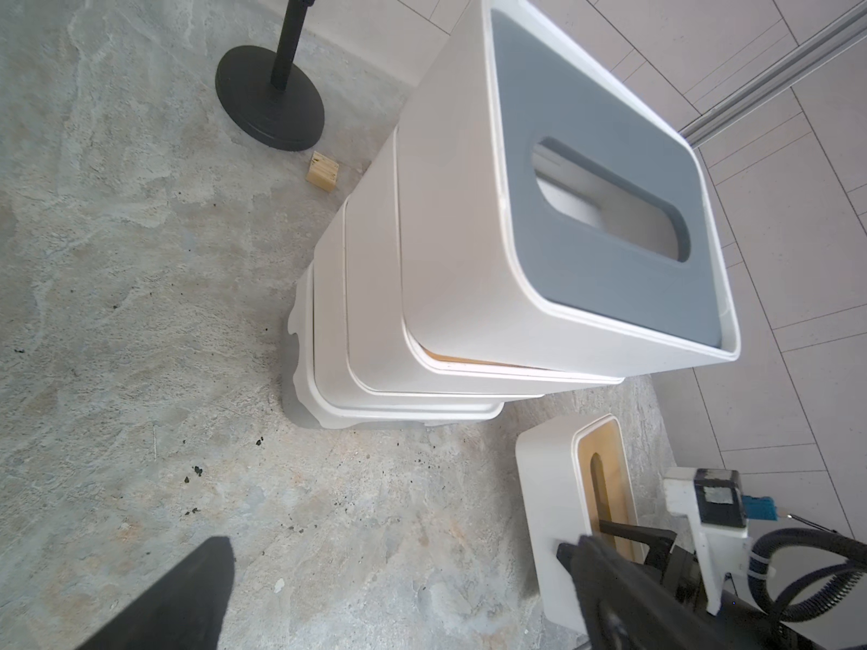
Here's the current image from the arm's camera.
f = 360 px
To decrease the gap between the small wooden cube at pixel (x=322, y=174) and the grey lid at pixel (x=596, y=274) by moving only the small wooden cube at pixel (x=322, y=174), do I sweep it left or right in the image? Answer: right
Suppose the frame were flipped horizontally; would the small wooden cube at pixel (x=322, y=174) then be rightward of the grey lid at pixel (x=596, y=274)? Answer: yes
